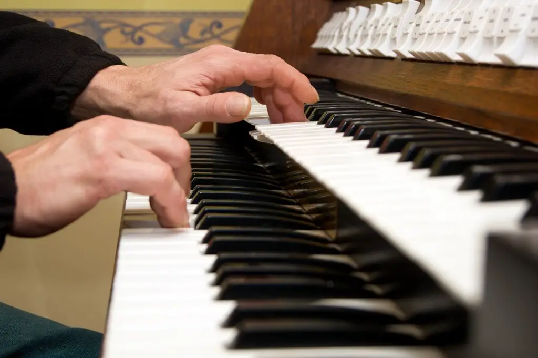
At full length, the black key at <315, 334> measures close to 85mm.
